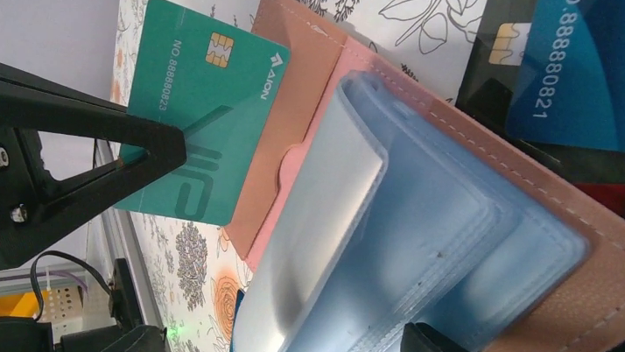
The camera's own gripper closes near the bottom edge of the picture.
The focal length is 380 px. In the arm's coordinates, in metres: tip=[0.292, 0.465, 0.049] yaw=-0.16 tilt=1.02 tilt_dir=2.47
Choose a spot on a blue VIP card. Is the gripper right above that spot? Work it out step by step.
Blue VIP card: at (578, 107)
Spot straight below the gripper: (332, 332)
Gap right in the image ≈ 0.050 m
Gap up in the image ≈ 0.053 m
Image right, in the arm's axes = (cos(yaw), sin(yaw)) = (cos(-0.16), sin(-0.16)) = (0.987, -0.159)
Image up, in the arm's axes = (-sin(yaw), cos(yaw)) = (0.159, 0.987)
Move = gap right * image right + gap up * image up = 0.050 * (0.987, -0.159) + 0.053 * (0.159, 0.987) = (0.058, 0.044) m
Goal = tip + move = (0.292, 0.465) + (0.058, 0.044) = (0.350, 0.509) m
Distance to move = sqrt(0.058^2 + 0.044^2) = 0.073 m
Lined up (within 0.02 m)? 0.073 >= 0.02, so no
